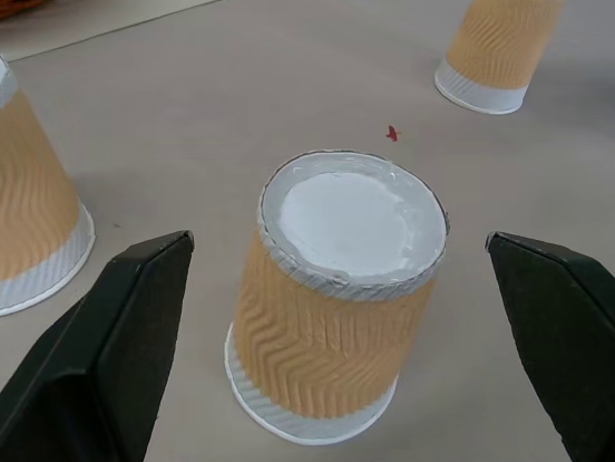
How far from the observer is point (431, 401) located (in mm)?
173

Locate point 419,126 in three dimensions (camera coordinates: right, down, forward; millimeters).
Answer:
(76, -71, 296)

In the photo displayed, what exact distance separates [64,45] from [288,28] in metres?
0.172

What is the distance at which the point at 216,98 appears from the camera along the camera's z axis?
11.30 inches

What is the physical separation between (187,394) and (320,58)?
267 mm

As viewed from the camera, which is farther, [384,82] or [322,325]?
[384,82]

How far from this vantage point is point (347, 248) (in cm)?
11.2

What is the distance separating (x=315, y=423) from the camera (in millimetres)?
153

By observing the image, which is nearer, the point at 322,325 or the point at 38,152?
the point at 322,325

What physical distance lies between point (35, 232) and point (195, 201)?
3.07 inches

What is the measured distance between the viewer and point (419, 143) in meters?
0.284

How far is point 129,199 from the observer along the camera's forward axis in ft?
0.728

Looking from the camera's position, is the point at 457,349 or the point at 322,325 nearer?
the point at 322,325

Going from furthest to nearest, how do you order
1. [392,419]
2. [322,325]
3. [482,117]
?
[482,117] > [392,419] > [322,325]

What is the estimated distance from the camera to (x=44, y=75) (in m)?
0.280

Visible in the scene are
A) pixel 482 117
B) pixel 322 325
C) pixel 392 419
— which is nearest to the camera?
pixel 322 325

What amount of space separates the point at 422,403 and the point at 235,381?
2.85 inches

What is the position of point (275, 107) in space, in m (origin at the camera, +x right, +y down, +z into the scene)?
(-0.021, -0.081, 0.289)

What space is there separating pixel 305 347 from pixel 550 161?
0.802 ft

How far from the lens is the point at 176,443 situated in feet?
0.500

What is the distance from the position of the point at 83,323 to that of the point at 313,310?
0.062m

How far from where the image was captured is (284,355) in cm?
13.1

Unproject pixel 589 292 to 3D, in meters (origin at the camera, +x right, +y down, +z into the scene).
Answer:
(0.045, 0.010, 0.071)
